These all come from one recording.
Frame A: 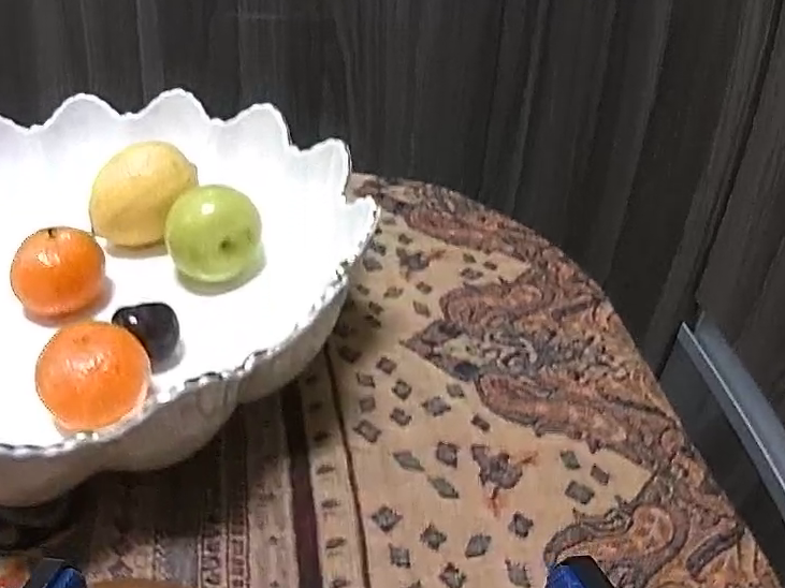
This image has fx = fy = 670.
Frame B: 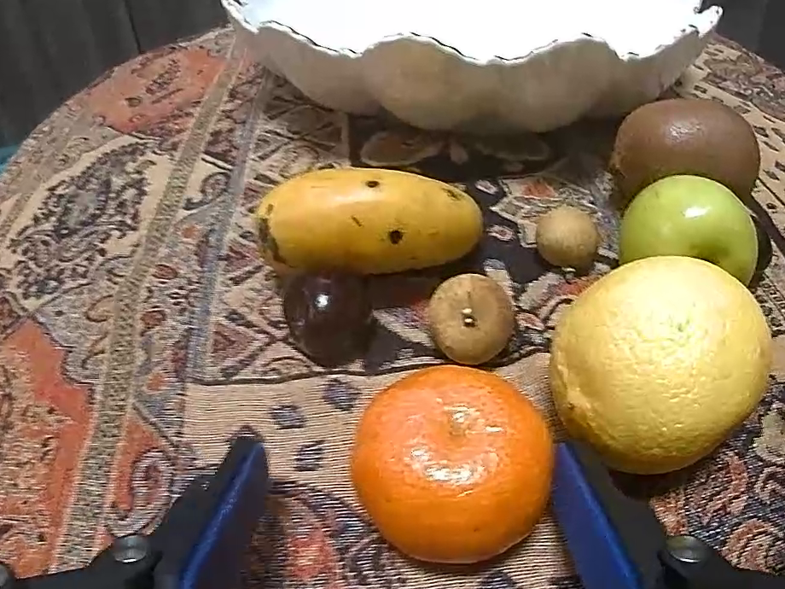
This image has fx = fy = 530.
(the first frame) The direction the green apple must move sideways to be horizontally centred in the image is right.
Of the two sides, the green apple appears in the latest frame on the right.
